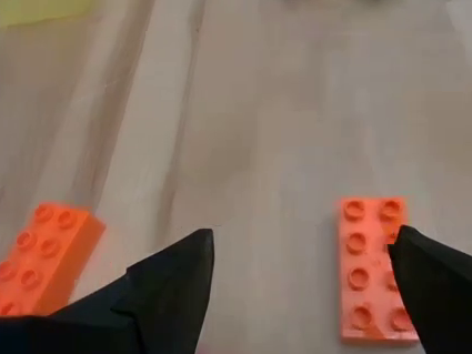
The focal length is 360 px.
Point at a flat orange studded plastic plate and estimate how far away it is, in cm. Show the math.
Location: (372, 269)
Edges: (376, 198), (379, 343)
Size in pixels = √((379 - 376)² + (343 - 198)²) = 145 px
True size ≈ 6.3 cm
Distance from the camera = focal length × true size / size in pixels = 360 × 6.3 / 145 = 15.6 cm
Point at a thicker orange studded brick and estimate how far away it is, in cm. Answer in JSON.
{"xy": [34, 259], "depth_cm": 17.9}
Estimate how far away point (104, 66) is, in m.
0.279
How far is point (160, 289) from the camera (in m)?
0.066
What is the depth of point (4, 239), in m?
0.210
